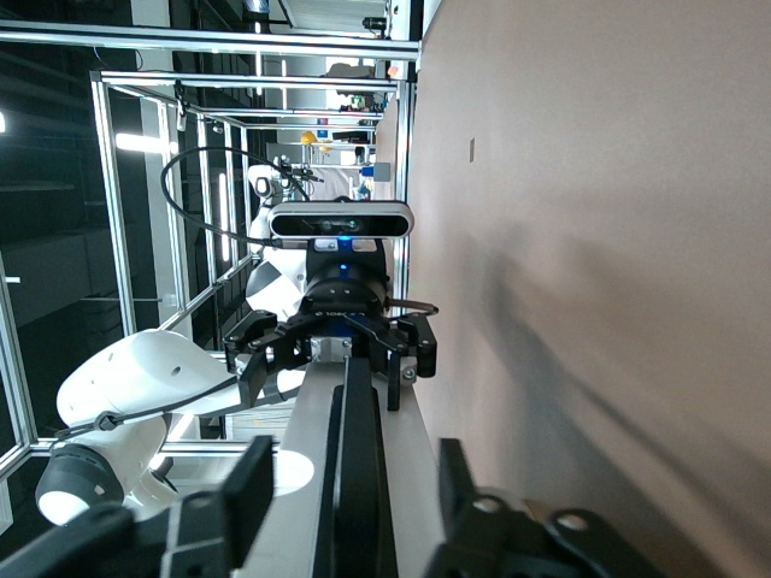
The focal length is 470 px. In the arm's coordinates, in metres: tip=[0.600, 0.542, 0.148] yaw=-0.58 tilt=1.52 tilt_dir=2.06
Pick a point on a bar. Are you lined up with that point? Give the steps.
Bar: pixel (362, 483)
Going straight down, the gripper lands at: (755, 453)
Error right in the image ≈ -0.004 m
Error up in the image ≈ -0.007 m
Image right, in the arm's axes = (cos(yaw), sin(yaw)) = (cos(-0.58), sin(-0.58)) = (0.836, -0.548)
Image up, in the arm's axes = (-sin(yaw), cos(yaw)) = (0.548, 0.836)
Move = error right × image right + error up × image up = -0.004 × (0.836, -0.548) + (-0.007) × (0.548, 0.836) = (-0.007, -0.004) m
Goal = tip + move = (0.600, 0.542) + (-0.007, -0.004) = (0.593, 0.538) m
Length of the move = √((-0.007)² + (-0.004)²) = 0.008 m
Lined up (within 0.02 m)? 0.008 < 0.02, so yes
